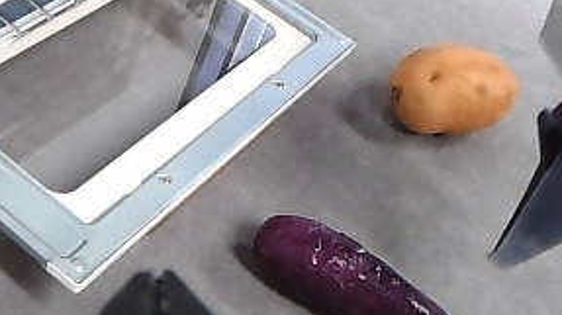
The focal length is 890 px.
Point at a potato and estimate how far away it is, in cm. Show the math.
Location: (451, 89)
Endpoints: (390, 90), (519, 90)
Apparent size = 519 - 390 = 129 px
Physical size ≈ 8.8 cm
Distance from the camera = focal length · physical size / apparent size = 890 · 8.8 / 129 = 60.7 cm
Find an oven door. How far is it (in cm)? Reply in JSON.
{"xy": [118, 112], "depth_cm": 55.5}
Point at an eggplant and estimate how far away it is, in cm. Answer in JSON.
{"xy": [382, 312], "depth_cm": 47.0}
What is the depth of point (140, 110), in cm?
56.2
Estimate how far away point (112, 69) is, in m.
0.579
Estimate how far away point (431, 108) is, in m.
0.596
